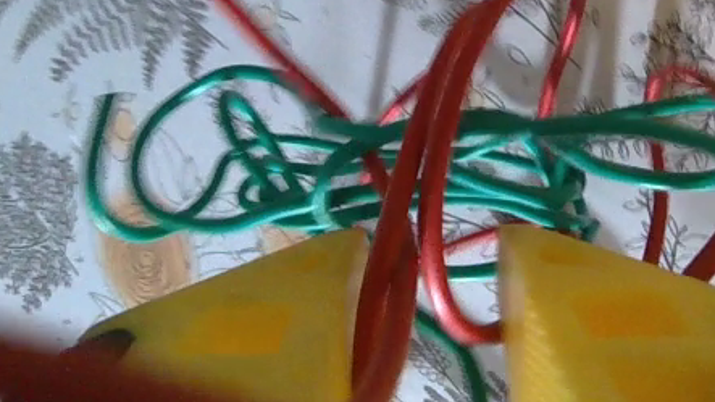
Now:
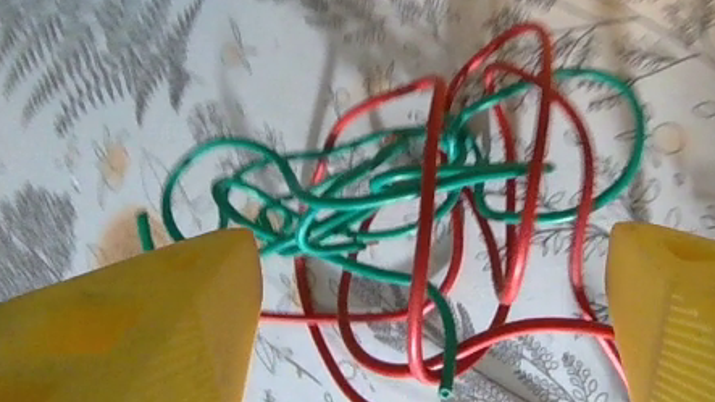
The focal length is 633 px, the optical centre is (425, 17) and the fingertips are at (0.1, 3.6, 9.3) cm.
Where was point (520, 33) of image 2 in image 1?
[693, 61]
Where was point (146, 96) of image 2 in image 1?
[155, 50]
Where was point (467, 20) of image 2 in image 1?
[608, 25]
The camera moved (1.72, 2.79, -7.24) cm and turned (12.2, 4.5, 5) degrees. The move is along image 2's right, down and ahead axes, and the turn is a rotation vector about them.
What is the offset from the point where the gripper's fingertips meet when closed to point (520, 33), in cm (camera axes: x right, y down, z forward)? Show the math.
Match in image 1: (693, 61)
Lens distortion: small
Corrected for the turn = (693, 61) rotated by (-12.2, -4.5, -5) degrees = (653, 175)
Parallax in y = 175 - 33 = 142 px
Pixels from centre = 175 - 17 = 158 px
Depth = (focal length × move down - pixels from centre × move ahead) / parallax = (633 × 2.79 - 158 × (-7.24)) / 142 = (1766.07 - (-1143.92)) / 142 = 2909.99 / 142 = 20.5 cm
Right of the camera = (x - centre x) × depth / focal length = (520 - 425) × 20.5 / 633 = 3.1 cm
Down from the camera = (y - centre y) × depth / focal length = (33 - 17) × 20.5 / 633 = 0.5 cm
Offset = (right, down, depth) - fingertips = (3.1, 0.5, 20.5) - (0.1, 3.6, 9.3) = (3.0, -3.1, 11.2) cm
Would closing now pinch that exact spot? no
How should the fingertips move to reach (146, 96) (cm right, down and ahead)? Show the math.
Match in image 1: (155, 50)
Lens distortion: small
Corrected for the turn = (155, 50) rotated by (-12.2, -4.5, -5) degrees = (92, 221)
Parallax in y = 221 - 96 = 125 px
Pixels from centre = 221 - 17 = 204 px
Depth = (focal length × move down - pixels from centre × move ahead) / parallax = (633 × 2.79 - 204 × (-7.24)) / 125 = (1766.07 - (-1476.96)) / 125 = 3243.03 / 125 = 25.9 cm
Right of the camera ≈ -11.6 cm
Down from the camera ≈ 3.3 cm
Offset = (right, down, depth) - fingertips = (-11.6, 3.3, 25.9) - (0.1, 3.6, 9.3) = (-11.7, -0.3, 16.6) cm
Would closing now pinch that exact spot? no
